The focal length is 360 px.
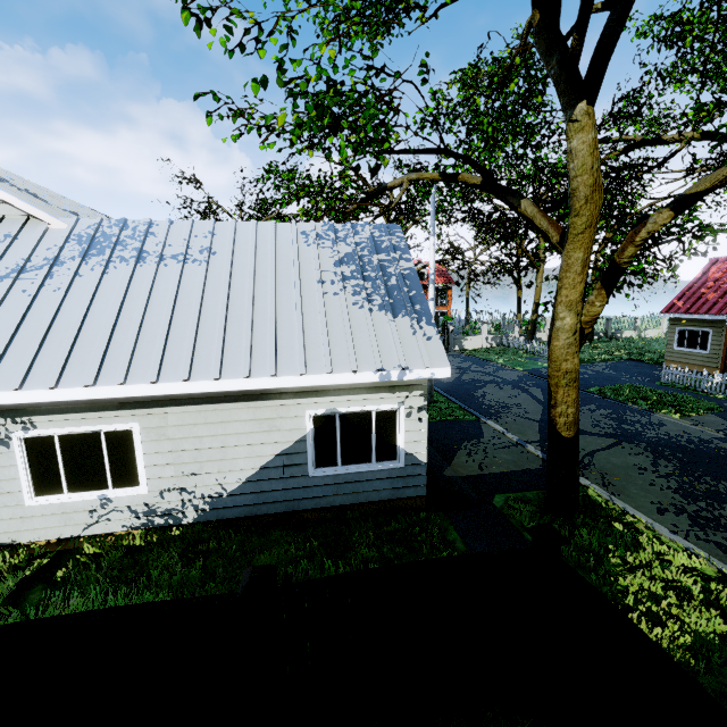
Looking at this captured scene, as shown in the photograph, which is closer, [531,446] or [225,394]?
[225,394]

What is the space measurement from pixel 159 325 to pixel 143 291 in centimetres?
105

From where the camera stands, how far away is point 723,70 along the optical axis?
14.0 meters

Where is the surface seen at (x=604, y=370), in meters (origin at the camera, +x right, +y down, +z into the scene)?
(14.81, 0.45, 22.30)

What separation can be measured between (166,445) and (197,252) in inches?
169

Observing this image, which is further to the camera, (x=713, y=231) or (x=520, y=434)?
(x=520, y=434)

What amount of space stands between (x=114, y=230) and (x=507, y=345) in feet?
101

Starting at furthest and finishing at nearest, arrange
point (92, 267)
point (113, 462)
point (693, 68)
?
point (693, 68) > point (92, 267) > point (113, 462)

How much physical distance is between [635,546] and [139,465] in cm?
935

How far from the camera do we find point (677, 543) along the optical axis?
6.95 m

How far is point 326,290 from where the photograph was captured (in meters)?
7.96

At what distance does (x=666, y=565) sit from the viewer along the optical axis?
618 cm

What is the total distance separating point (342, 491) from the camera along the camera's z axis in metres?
7.57

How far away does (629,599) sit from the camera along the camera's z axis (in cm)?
564

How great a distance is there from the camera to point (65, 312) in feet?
22.2

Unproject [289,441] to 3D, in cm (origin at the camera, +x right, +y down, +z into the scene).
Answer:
(-147, 154, 720)

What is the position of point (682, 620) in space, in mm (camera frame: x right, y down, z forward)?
(4486, 3622, 5117)

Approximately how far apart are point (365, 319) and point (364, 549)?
14.3ft

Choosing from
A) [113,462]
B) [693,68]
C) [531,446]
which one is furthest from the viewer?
[693,68]

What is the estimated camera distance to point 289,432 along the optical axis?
23.5 feet

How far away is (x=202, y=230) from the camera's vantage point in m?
8.74

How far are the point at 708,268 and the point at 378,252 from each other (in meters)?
25.3
